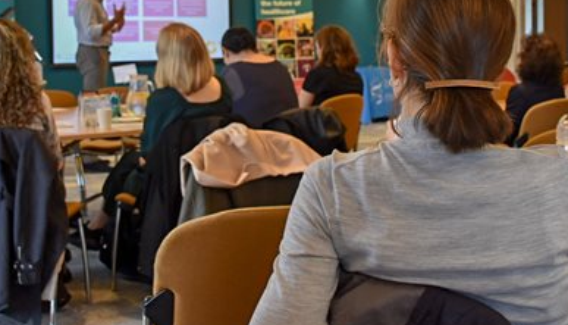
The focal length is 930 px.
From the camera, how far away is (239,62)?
5466 millimetres

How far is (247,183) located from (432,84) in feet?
7.01

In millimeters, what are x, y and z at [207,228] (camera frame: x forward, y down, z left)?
(1975, 139, 160)

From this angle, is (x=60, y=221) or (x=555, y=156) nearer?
(x=555, y=156)

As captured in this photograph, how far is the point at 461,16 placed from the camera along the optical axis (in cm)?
134

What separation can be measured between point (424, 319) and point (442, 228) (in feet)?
0.45

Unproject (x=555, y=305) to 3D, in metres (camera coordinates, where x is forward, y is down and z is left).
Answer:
(1.37, 0.21, -0.40)

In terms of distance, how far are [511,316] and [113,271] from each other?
352cm

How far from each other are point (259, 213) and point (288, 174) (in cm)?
151

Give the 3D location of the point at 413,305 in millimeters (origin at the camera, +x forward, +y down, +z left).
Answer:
(1249, 191, -173)

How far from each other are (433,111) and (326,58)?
16.0ft

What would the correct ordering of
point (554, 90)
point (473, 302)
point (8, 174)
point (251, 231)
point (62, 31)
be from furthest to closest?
point (62, 31) > point (554, 90) > point (8, 174) > point (251, 231) > point (473, 302)

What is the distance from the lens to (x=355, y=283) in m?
1.31

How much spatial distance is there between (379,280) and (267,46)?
1146 centimetres

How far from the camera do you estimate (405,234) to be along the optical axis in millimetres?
1308

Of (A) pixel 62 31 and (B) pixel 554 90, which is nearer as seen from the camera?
(B) pixel 554 90

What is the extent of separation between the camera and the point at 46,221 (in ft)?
12.6

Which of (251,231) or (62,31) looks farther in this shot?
(62,31)

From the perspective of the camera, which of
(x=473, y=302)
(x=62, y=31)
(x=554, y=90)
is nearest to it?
(x=473, y=302)

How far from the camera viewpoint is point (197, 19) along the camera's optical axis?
12.0 metres

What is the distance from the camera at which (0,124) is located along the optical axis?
3916 millimetres

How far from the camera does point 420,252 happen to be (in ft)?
4.29

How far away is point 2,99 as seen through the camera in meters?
3.93
